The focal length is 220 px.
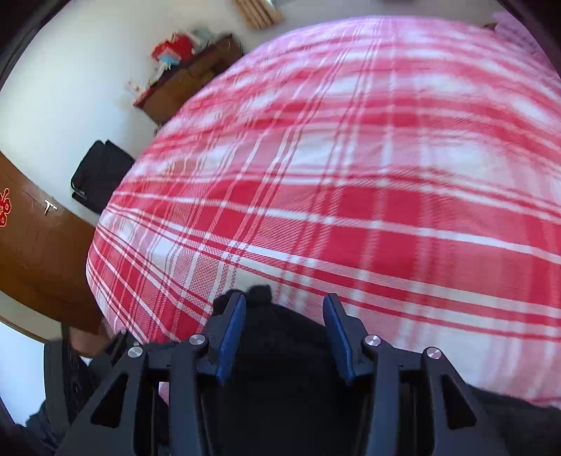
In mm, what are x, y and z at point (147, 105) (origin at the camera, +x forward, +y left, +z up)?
(1465, 1301, 1315)

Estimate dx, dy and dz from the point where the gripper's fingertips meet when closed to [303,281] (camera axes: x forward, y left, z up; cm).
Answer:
(3.1, -1.5, 0.7)

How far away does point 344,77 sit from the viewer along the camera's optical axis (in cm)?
27.9

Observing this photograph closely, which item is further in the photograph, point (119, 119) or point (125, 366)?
point (119, 119)

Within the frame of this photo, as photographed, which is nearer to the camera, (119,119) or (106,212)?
(106,212)

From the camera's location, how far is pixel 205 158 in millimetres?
324

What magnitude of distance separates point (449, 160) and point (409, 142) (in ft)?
0.148

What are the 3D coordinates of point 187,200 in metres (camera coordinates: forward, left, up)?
(0.287, 0.138, 0.059)

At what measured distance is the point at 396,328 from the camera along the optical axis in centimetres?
11.6

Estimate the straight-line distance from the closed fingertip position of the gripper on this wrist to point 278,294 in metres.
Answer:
0.036

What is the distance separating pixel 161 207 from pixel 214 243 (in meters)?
0.171

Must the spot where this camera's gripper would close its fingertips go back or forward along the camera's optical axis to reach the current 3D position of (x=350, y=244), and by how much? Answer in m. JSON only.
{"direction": "forward", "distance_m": 0.026}

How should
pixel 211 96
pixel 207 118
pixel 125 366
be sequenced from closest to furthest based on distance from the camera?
pixel 125 366, pixel 207 118, pixel 211 96

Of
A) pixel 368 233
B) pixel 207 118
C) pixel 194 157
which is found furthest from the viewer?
pixel 207 118

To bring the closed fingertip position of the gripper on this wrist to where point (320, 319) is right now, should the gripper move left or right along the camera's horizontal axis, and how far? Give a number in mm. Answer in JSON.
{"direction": "right", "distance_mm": 25}

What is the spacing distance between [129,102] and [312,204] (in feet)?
7.797

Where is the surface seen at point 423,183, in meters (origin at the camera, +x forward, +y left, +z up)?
(0.146, -0.116, 0.048)

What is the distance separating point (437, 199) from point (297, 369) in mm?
158

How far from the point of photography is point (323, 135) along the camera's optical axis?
0.743 feet

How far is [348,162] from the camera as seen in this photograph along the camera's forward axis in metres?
0.193

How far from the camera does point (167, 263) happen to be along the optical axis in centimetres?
25.0

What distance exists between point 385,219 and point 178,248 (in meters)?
0.232

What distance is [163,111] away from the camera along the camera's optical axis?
59.70 inches

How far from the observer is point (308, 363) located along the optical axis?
11.2cm

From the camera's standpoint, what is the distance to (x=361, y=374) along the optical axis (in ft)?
0.203

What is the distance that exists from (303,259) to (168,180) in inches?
12.79

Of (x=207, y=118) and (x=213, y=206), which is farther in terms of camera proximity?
(x=207, y=118)
